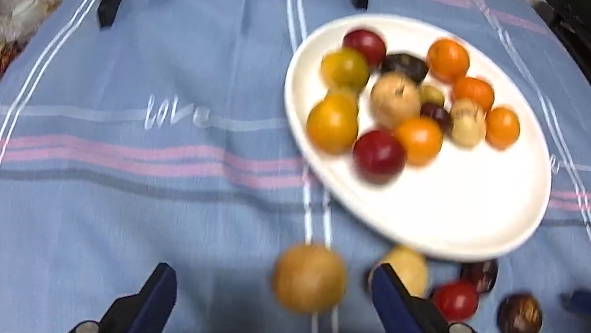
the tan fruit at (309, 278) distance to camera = 17 cm
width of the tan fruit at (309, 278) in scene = 4 cm
